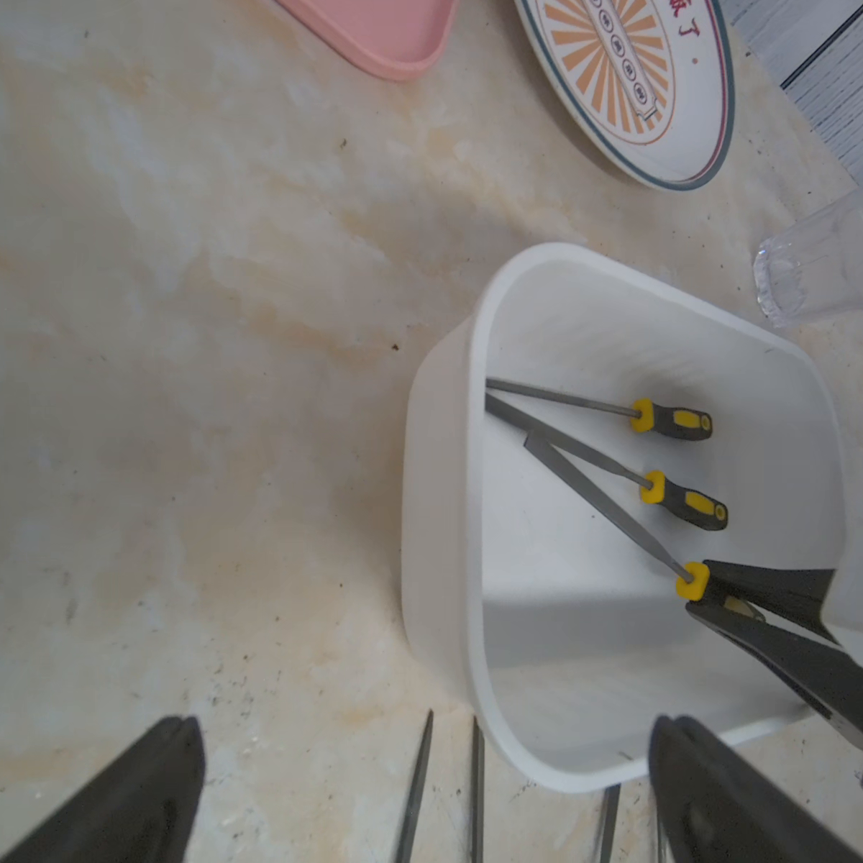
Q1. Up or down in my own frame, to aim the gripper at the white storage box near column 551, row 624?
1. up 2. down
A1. 2.

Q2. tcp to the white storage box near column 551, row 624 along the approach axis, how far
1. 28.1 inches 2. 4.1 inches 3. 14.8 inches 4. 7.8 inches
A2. 2.

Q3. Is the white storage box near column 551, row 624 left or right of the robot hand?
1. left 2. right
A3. 2.

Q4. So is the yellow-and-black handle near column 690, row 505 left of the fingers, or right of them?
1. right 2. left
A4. 1.

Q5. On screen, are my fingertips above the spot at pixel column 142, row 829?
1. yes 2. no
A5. 1.

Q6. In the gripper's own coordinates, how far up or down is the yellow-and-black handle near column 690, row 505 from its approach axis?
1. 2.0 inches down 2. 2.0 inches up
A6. 1.

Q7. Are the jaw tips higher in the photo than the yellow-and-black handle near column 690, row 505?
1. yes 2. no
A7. 2.

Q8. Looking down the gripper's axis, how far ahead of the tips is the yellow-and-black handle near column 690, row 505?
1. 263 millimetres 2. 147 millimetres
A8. 2.

